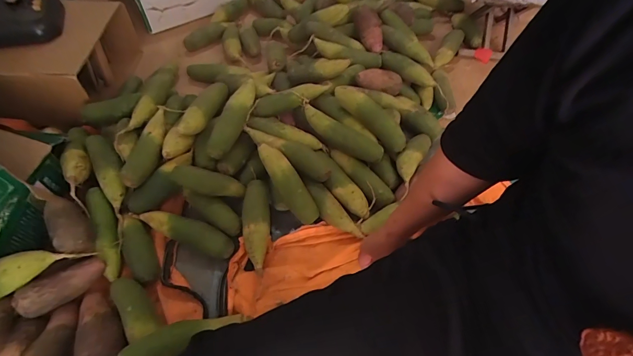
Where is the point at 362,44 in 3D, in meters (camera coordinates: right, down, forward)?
(0.144, -0.417, 1.079)

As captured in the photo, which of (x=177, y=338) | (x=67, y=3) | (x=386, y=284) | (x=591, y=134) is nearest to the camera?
(x=591, y=134)

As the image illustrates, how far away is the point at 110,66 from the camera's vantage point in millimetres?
1069

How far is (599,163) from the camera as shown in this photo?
0.640 feet

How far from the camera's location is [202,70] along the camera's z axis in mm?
1094

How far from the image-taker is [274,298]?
27.61 inches

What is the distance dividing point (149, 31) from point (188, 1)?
18.3cm

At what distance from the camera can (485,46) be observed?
1.210 metres

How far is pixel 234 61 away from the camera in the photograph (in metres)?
1.129

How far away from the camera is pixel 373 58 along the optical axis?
1.040 m

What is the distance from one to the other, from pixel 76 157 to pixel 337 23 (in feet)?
2.682

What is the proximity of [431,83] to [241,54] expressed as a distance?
24.27 inches

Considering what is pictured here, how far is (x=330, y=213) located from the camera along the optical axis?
763 mm

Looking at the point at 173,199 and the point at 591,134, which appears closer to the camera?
the point at 591,134

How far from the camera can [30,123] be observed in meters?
0.947

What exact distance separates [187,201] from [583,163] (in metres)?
0.752

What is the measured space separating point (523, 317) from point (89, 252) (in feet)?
2.374

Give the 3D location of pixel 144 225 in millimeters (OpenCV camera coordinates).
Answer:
(-376, 103, 755)

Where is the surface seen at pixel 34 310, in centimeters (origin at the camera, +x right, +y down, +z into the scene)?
(-49.9, 23.4, 61.0)

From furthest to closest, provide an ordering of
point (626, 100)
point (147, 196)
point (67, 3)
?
1. point (67, 3)
2. point (147, 196)
3. point (626, 100)

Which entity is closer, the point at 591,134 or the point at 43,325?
the point at 591,134

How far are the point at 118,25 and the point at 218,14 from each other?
32.1cm
